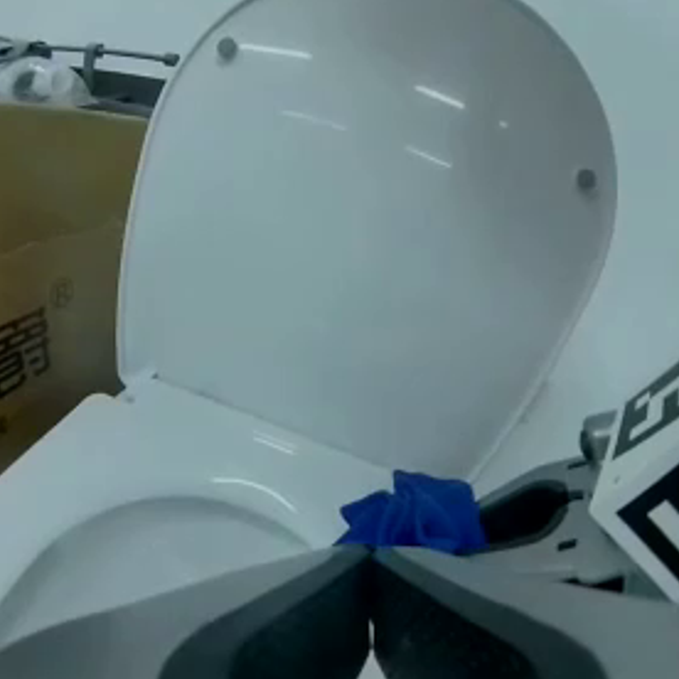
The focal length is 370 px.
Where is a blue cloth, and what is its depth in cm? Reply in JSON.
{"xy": [431, 512], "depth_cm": 20.6}
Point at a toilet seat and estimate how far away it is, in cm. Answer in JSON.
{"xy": [370, 220], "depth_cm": 26.2}
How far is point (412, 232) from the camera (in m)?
0.26
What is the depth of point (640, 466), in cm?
11.1
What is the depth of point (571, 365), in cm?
55.2
